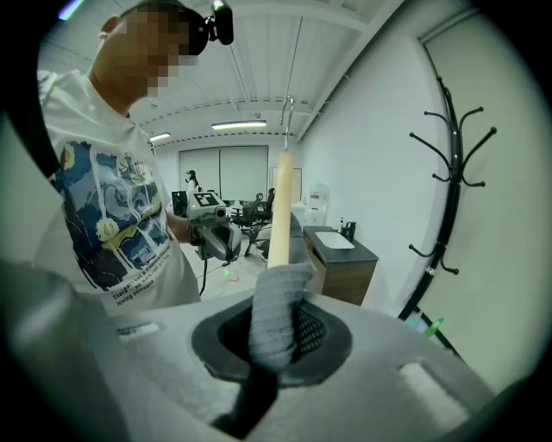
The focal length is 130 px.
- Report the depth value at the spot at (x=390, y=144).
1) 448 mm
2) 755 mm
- 2)
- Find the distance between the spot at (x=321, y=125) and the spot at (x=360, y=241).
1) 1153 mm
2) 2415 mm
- 2)
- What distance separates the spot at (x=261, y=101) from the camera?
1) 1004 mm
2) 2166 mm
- 2)
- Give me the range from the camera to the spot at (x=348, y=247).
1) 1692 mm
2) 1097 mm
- 2)
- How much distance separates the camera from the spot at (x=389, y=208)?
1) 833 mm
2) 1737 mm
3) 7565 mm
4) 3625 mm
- 1)
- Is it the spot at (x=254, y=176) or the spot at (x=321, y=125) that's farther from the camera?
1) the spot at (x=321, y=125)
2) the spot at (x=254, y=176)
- 2)
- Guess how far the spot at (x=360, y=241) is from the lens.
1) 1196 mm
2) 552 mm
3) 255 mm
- 1)
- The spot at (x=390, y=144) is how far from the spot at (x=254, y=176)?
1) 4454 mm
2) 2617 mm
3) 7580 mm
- 1)
